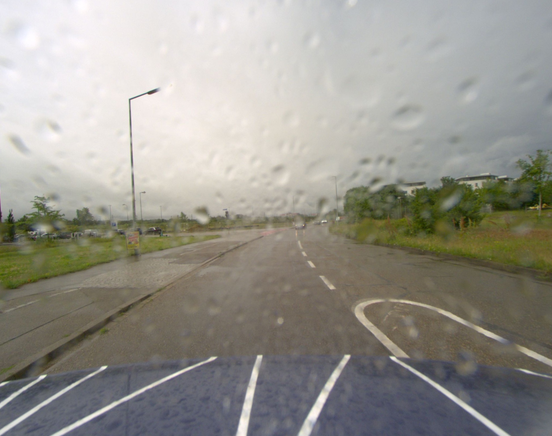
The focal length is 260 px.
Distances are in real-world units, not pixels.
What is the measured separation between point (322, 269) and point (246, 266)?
9.73 ft

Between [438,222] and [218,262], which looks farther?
[438,222]

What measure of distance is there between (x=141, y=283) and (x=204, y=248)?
8.88 meters

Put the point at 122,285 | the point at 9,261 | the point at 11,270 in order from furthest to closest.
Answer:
the point at 9,261, the point at 11,270, the point at 122,285

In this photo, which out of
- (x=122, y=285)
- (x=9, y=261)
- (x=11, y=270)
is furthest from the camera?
(x=9, y=261)

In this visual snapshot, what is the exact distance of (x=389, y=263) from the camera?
9.71 meters

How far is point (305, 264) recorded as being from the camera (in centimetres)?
982

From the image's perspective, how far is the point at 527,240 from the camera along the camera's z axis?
36.2 ft

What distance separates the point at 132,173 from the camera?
13189mm

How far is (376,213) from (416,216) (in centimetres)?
5726

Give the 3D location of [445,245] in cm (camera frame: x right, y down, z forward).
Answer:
(763, 127, 1229)

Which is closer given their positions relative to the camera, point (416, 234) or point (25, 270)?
point (25, 270)

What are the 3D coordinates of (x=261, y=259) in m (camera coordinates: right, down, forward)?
(-0.67, 1.84, 11.29)

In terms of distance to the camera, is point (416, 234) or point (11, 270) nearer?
point (11, 270)

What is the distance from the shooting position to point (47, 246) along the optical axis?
23135 mm

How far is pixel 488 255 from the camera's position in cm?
892

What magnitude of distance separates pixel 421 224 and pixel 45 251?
91.0 ft

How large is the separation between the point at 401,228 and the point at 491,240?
7.44 metres

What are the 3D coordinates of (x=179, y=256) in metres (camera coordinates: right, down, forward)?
(-4.99, 1.94, 12.84)

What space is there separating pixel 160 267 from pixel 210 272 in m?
2.46

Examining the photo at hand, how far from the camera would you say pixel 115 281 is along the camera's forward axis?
748 centimetres

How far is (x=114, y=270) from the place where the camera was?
9.55 metres

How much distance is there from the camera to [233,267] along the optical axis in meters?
9.81
